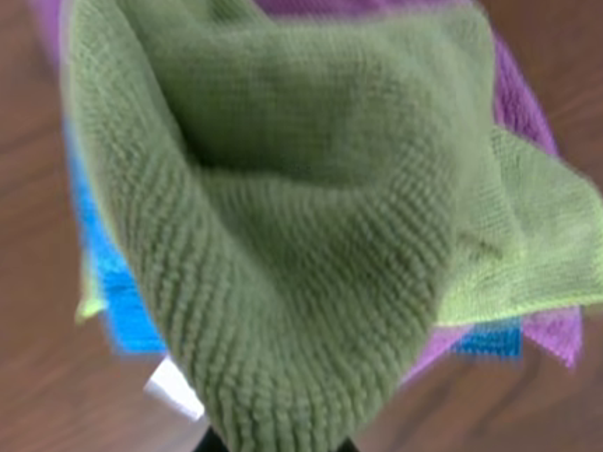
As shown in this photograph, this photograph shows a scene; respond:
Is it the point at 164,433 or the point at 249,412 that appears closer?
the point at 249,412

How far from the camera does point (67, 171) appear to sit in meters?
0.236

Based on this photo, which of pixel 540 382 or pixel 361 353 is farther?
pixel 540 382

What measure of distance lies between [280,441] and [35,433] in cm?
23.5

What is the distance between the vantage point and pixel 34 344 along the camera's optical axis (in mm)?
233

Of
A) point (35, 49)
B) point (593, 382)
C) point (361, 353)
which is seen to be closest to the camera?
point (361, 353)

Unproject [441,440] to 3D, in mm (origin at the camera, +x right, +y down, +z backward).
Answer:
(66, 102, -220)

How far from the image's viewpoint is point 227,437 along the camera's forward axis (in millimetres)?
61

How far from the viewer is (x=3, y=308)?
23.5cm

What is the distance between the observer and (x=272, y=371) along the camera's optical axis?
8.1 centimetres

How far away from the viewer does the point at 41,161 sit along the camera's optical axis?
0.237 metres

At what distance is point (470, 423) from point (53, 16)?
30.1 centimetres

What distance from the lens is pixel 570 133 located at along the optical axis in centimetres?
22.3

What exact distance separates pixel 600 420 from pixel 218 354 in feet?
0.708

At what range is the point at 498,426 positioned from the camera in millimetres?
219

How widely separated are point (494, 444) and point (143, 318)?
0.570ft

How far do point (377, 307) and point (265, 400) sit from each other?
0.036 meters

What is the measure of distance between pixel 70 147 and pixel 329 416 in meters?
0.220

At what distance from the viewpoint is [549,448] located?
0.715 feet

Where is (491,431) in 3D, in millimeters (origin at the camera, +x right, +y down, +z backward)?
(90, 97, -219)

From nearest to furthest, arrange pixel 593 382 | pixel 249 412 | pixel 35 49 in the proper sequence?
pixel 249 412
pixel 593 382
pixel 35 49

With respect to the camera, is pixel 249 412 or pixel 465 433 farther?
pixel 465 433

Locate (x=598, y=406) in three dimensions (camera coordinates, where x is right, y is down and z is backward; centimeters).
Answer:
(13.7, 8.3, -21.7)
